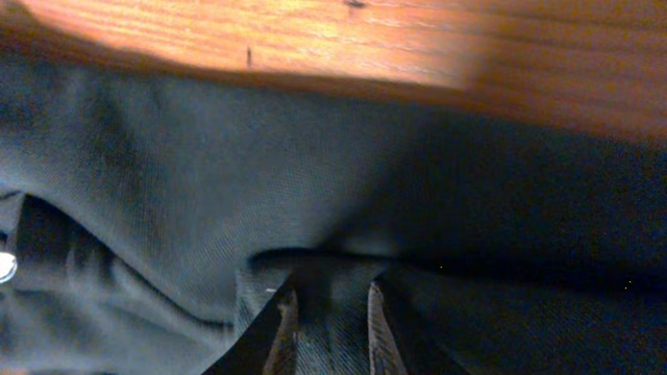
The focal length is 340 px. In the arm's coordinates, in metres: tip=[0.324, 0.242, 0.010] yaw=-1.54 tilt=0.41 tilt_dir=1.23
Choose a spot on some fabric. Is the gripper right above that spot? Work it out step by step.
Fabric: pixel (177, 175)
Where the gripper would land: (329, 310)
Offset right in the image ≈ -0.064 m
Offset up in the image ≈ 0.029 m
Image right, in the arm's axes = (cos(yaw), sin(yaw)) = (cos(-1.54), sin(-1.54)) = (0.031, -1.000)
Image up, in the arm's axes = (-sin(yaw), cos(yaw)) = (1.000, 0.031)
Move = offset right × image right + offset up × image up = -0.064 × (0.031, -1.000) + 0.029 × (1.000, 0.031) = (0.027, 0.065) m
Goal = tip + move = (0.324, 0.242) + (0.027, 0.065) = (0.351, 0.307) m
Distance to move = √(0.027² + 0.065²) = 0.070 m
Lined up (within 0.02 m)? 0.070 ≥ 0.02, so no
